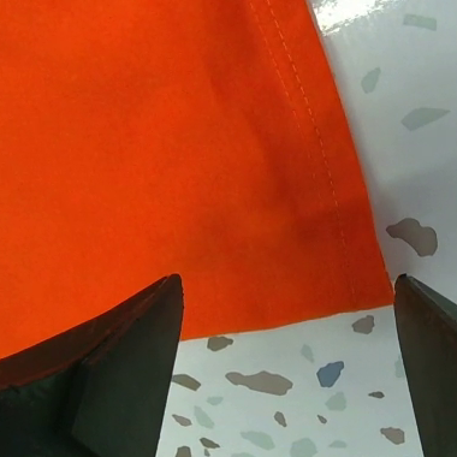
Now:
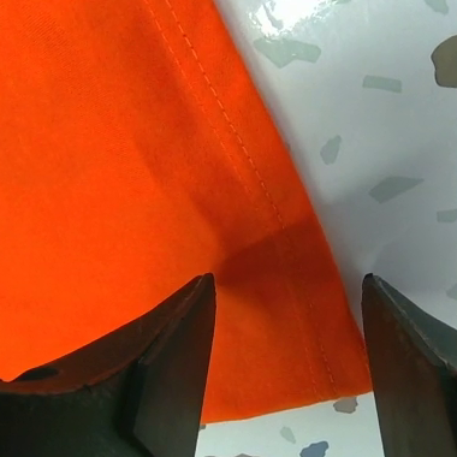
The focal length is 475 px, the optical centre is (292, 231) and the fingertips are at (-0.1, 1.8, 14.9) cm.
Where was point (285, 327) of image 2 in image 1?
[314, 242]
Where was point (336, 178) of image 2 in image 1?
[373, 106]
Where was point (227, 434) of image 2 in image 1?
[252, 348]
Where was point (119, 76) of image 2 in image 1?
[197, 3]
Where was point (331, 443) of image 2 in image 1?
[346, 363]
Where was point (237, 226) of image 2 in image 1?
[282, 146]
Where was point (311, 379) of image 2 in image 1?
[334, 291]
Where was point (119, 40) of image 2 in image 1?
out of view
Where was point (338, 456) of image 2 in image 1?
[352, 376]
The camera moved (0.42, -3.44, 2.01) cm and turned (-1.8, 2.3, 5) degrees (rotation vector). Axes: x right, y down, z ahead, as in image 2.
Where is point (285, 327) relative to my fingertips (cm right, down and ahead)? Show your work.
Same point in image 1: (314, 242)
Lens distortion: small
With the camera's turn undone = (314, 242) rotated by (1.8, -2.3, -5) degrees = (295, 226)
Shift in y = 226 - 327 = -101 px
Pixels from centre = 226 - 231 = -5 px
Depth = (focal length * move down - pixels from centre * move ahead) / shift = (475 * (-3.44) - (-5) * 2.01) / (-101) = (-1634 - (-10.05)) / (-101) = -1623.95 / (-101) = 16.1 cm
Right of the camera = (x - centre x) * depth / focal length = (285 - 292) * 16.1 / 475 = -0.2 cm
Down from the camera = (y - centre y) * depth / focal length = (327 - 231) * 16.1 / 475 = 3.3 cm
Offset = (right, down, depth) - fingertips = (-0.2, 3.3, 16.1) - (-0.1, 1.8, 14.9) = (-0.1, 1.5, 1.2) cm
If I closed now, would that point be between the fingertips? maybe
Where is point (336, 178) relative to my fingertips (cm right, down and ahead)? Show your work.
Same point in image 1: (373, 106)
Lens distortion: small
With the camera's turn undone = (373, 106) rotated by (1.8, -2.3, -5) degrees = (342, 85)
Shift in y = 85 - 178 = -93 px
Pixels from centre = 85 - 231 = -146 px
Depth = (focal length * move down - pixels from centre * move ahead) / shift = (475 * (-3.44) - (-146) * 2.01) / (-93) = (-1634 - (-293.46)) / (-93) = -1340.54 / (-93) = 14.4 cm
Right of the camera = (x - centre x) * depth / focal length = (336 - 292) * 14.4 / 475 = 1.3 cm
Down from the camera = (y - centre y) * depth / focal length = (178 - 231) * 14.4 / 475 = -1.6 cm
Offset = (right, down, depth) - fingertips = (1.3, -1.6, 14.4) - (-0.1, 1.8, 14.9) = (1.4, -3.4, -0.5) cm
If I closed now, would that point be between the fingertips? no
